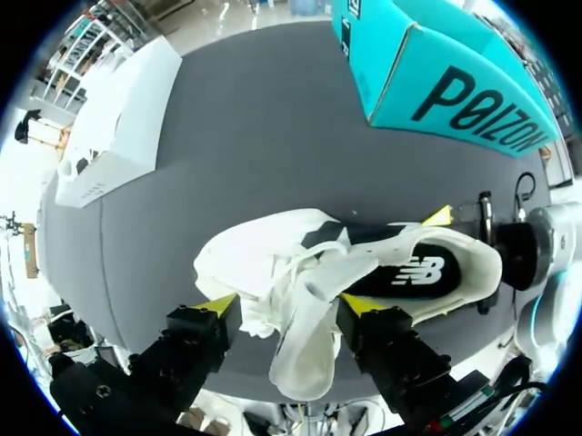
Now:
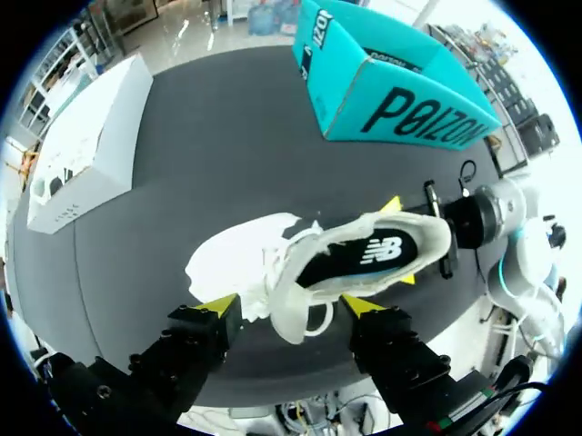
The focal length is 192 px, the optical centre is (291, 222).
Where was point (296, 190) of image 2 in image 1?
[329, 183]
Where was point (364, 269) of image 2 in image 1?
[394, 292]
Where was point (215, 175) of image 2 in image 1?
[238, 160]
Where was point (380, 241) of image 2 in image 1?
[420, 259]
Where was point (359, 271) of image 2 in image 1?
[389, 293]
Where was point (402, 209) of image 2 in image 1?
[451, 223]
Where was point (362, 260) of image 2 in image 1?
[394, 280]
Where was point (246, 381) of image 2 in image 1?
[246, 377]
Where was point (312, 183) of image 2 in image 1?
[349, 177]
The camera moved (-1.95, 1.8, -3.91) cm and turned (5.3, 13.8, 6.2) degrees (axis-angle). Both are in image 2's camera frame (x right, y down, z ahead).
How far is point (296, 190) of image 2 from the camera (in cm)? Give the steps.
Match in image 1: (329, 183)
Lens distortion: small
Corrected for the turn = (329, 183) rotated by (-5.3, -13.8, -6.2) degrees = (279, 200)
Parallax in x = 279 - 296 = -17 px
Pixels from centre = 279 - 291 = -12 px
Depth = (focal length * move right - pixels from centre * move ahead) / parallax = (192 * (-1.95) - (-12) * (-3.91)) / (-17) = (-374.4 - 46.92) / (-17) = -421.32 / (-17) = 24.8 cm
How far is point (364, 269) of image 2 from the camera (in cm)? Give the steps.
Match in image 1: (394, 292)
Lens distortion: too large to triangulate
Depth by eye: about 21.2 cm
